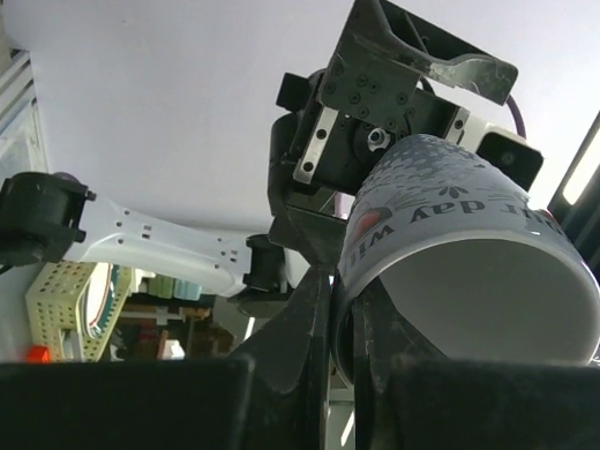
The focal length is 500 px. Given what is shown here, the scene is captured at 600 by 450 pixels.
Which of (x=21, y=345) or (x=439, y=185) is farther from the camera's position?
(x=21, y=345)

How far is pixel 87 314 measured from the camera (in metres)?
0.90

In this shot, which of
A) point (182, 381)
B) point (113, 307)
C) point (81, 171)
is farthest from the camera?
point (113, 307)

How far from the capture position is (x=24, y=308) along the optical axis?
0.83m

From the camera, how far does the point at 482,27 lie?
0.73 m

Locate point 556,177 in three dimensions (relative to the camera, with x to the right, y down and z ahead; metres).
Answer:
(0.499, -0.093, 0.921)

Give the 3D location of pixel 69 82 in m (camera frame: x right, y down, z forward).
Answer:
(-0.342, -0.214, 0.770)

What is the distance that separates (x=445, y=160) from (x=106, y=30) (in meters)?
0.70

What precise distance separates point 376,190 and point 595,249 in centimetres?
254.4

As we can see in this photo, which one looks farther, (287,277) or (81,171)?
(81,171)

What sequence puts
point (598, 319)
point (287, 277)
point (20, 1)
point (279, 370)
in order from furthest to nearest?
point (20, 1)
point (287, 277)
point (598, 319)
point (279, 370)

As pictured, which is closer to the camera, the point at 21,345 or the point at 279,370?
the point at 279,370

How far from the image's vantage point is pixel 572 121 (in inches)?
33.16

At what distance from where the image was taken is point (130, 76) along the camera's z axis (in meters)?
0.77

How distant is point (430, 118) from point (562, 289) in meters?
0.19

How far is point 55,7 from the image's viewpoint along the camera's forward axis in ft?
2.29

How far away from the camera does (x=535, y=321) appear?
0.445 feet

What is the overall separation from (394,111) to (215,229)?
73.3 centimetres

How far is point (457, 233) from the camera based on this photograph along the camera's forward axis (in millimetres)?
106

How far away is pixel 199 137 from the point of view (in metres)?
0.84

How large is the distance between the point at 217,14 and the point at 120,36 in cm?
14.3

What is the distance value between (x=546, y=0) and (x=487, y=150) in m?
0.55

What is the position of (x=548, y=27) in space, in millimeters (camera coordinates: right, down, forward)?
(387, -308, 730)
